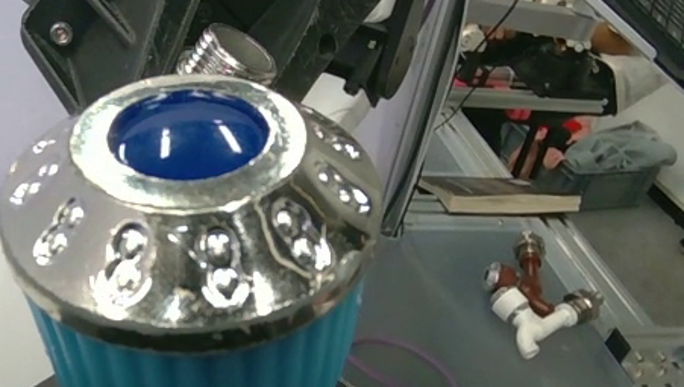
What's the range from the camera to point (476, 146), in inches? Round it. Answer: ~48 in
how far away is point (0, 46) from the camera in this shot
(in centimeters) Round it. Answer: ~69 cm
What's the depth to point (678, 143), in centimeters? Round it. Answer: ~261 cm
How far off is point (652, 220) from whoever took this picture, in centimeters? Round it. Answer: ~260 cm
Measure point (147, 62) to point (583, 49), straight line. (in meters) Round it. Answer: ~1.41 m
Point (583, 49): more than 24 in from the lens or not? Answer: yes
